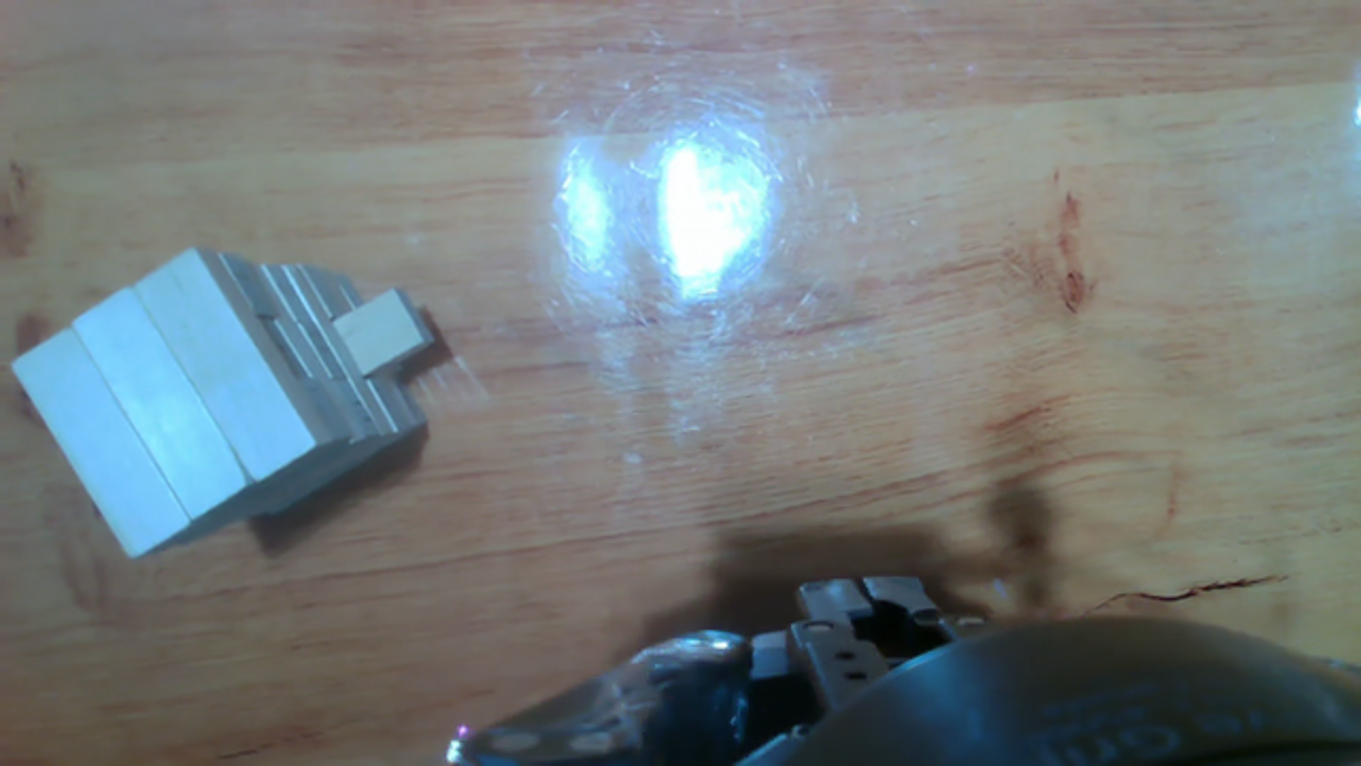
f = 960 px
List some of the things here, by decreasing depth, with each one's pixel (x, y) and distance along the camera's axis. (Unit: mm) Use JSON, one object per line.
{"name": "wooden block", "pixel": [385, 330], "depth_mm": 382}
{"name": "wooden block", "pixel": [211, 330], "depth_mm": 312}
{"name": "wooden block", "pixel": [60, 377], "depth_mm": 312}
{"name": "wooden block", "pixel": [126, 347], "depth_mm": 312}

